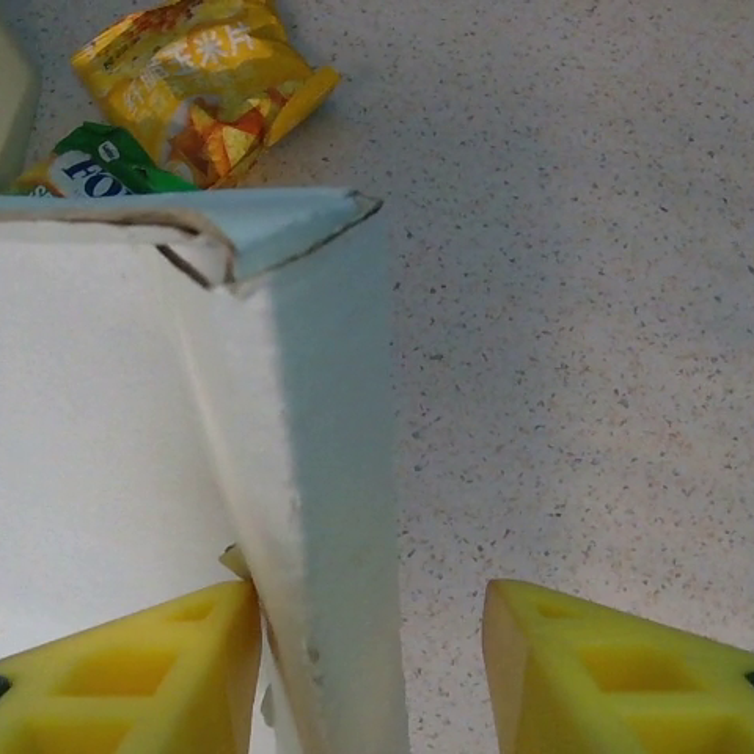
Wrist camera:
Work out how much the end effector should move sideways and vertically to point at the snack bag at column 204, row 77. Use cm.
left 9.2 cm, up 7.4 cm
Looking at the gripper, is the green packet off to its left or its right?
left
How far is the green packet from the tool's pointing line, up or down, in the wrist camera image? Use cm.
up 3.1 cm
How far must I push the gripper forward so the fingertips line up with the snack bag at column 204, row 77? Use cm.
approximately 32.1 cm
